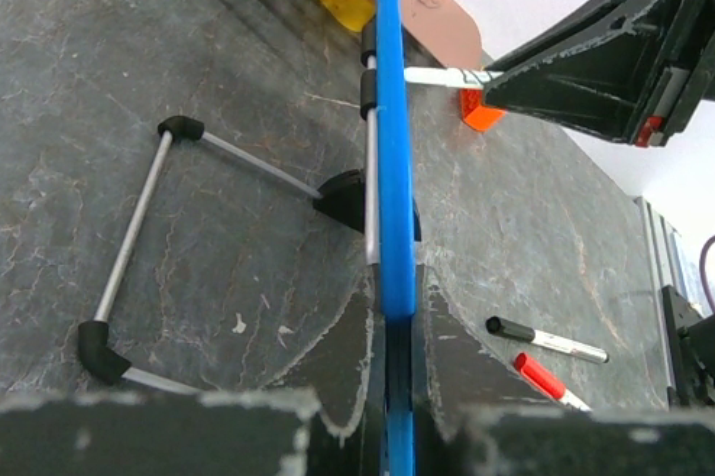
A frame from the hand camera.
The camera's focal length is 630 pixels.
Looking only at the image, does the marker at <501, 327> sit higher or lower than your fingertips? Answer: lower
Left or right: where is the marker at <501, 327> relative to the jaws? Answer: right
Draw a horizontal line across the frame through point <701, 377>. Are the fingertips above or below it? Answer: above
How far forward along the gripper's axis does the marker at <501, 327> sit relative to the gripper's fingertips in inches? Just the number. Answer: 4.9
